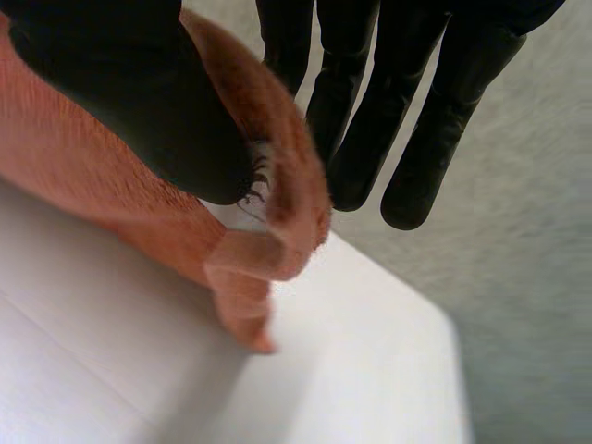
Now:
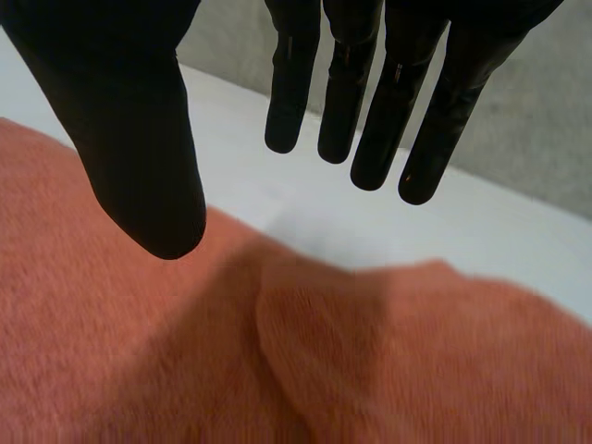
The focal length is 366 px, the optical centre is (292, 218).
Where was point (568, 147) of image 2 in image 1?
[430, 248]
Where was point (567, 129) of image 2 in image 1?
[430, 235]
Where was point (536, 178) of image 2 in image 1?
[406, 266]
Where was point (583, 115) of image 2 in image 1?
[441, 227]
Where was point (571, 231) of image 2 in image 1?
[413, 312]
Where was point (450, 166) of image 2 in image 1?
[345, 241]
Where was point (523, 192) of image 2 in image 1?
[395, 275]
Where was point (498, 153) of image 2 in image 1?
[381, 240]
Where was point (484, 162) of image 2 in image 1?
[371, 244]
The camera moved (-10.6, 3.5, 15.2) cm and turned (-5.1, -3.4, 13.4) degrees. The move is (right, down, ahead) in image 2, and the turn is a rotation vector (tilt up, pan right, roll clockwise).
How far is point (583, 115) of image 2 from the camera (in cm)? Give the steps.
Same point in image 1: (441, 227)
Lens distortion: small
With the camera's turn undone = (441, 227) rotated by (5.1, 3.4, -13.4) degrees = (462, 156)
Disparity in x = 462 - 583 = -121 px
Pixels from centre = 462 - 292 = 170 px
Depth = (focal length * move right - pixels from centre * move ahead) / disparity = (366 * (-10.6) - 170 * 15.2) / (-121) = (-3879.6 - 2584) / (-121) = -6463.6 / (-121) = 53.4 cm
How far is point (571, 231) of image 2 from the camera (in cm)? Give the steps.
Same point in image 1: (413, 312)
Lens distortion: small
With the camera's turn undone = (413, 312) rotated by (5.1, 3.4, -13.4) degrees = (450, 247)
Disparity in x = 450 - 571 = -121 px
Pixels from centre = 450 - 292 = 158 px
Depth = (focal length * move right - pixels from centre * move ahead) / disparity = (366 * (-10.6) - 158 * 15.2) / (-121) = (-3879.6 - 2401.6) / (-121) = -6281.2 / (-121) = 51.9 cm
